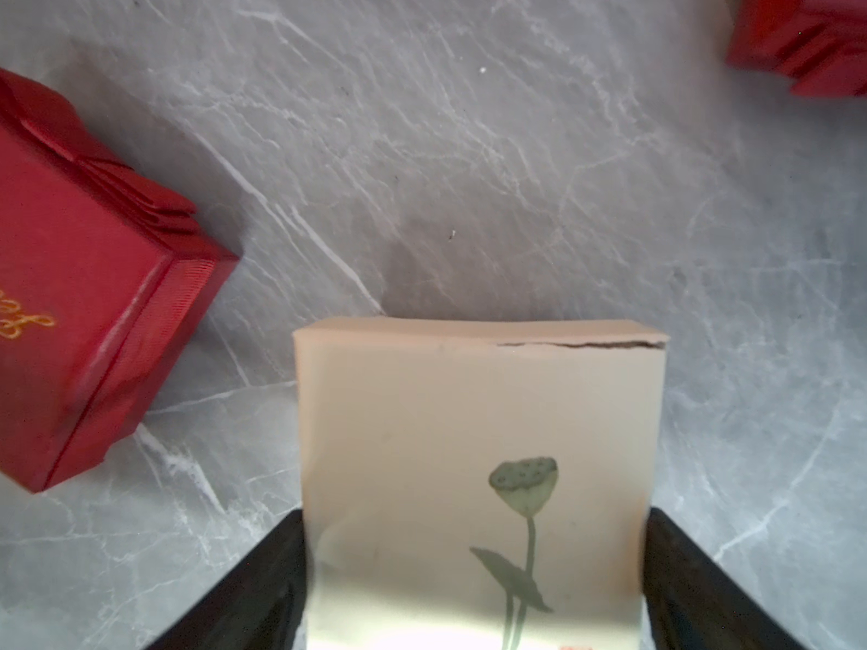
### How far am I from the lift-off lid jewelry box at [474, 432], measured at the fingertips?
0.027 metres

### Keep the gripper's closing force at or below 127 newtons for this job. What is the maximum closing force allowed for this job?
127 newtons.

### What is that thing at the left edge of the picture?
It is a red box with a ribbon-like trim and gold decoration.

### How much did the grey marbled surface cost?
I can't tell its price from a photo.

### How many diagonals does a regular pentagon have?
A regular pentagon has five diagonals.

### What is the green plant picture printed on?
On the pale cream box.

